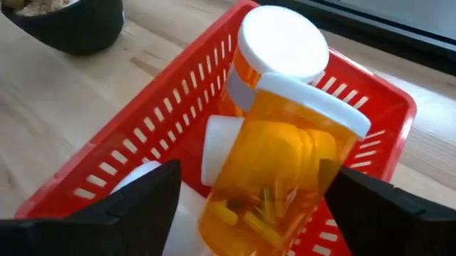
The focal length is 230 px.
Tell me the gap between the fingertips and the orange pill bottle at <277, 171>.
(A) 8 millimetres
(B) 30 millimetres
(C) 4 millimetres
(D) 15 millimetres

(B)

